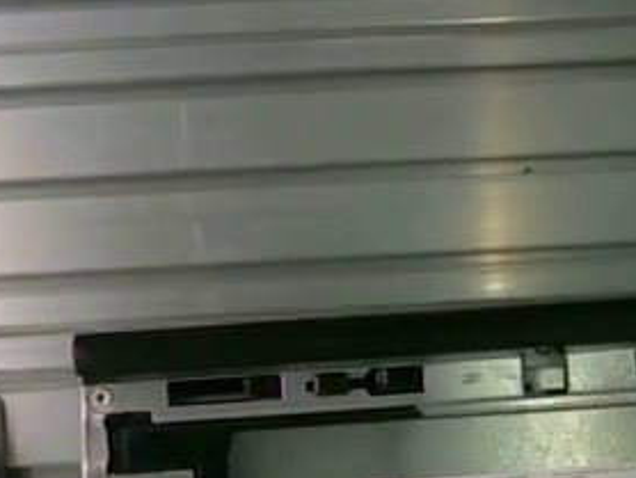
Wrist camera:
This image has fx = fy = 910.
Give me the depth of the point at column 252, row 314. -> 37.9 centimeters
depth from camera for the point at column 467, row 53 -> 41.3 centimeters
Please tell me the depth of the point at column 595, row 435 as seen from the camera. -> 23.0 centimeters
